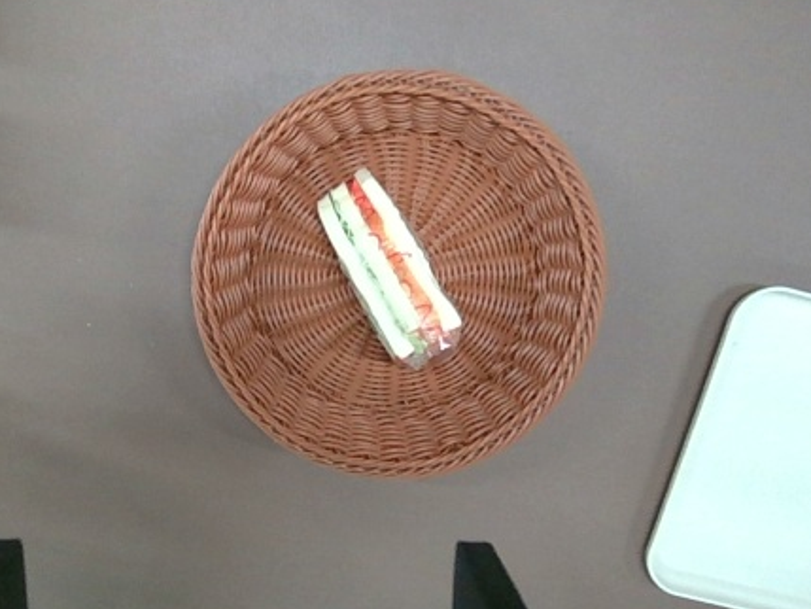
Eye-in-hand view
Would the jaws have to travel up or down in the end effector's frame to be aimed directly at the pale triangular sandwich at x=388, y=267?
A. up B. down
A

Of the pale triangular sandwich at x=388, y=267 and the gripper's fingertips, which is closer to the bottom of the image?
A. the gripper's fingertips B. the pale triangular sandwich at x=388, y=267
A

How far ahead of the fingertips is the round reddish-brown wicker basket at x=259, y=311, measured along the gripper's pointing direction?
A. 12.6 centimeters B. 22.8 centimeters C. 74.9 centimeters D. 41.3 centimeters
D

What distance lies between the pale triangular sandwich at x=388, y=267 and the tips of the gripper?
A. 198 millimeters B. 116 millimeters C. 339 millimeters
C

